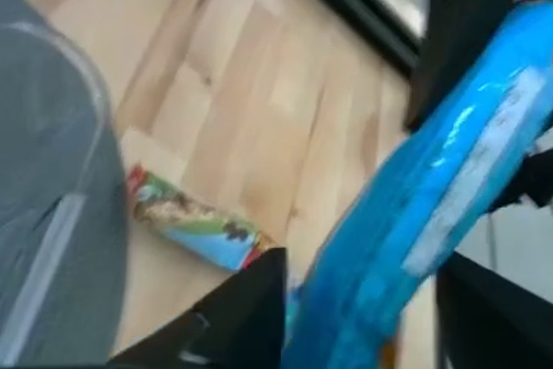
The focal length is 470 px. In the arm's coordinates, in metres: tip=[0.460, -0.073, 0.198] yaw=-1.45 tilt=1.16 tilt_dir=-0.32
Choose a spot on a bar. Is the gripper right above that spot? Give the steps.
Bar: at (460, 154)
Going straight down, the gripper lands at: (362, 268)
Error right in the image ≈ -0.009 m (measured parallel to the ground, though from here the point appears right of the landing spot)
Error up in the image ≈ 0.009 m
Image right, in the arm's axes = (cos(yaw), sin(yaw)) = (cos(-1.45), sin(-1.45)) = (0.121, -0.993)
Image up, in the arm's axes = (-sin(yaw), cos(yaw)) = (0.993, 0.121)
Move = error right × image right + error up × image up = -0.009 × (0.121, -0.993) + 0.009 × (0.993, 0.121) = (0.008, 0.010) m
New position = tip + move = (0.460, -0.073) + (0.008, 0.010) = (0.468, -0.063) m
Length of the move = √(0.008² + 0.010²) = 0.013 m
Lined up (within 0.02 m)? 0.013 < 0.02, so yes
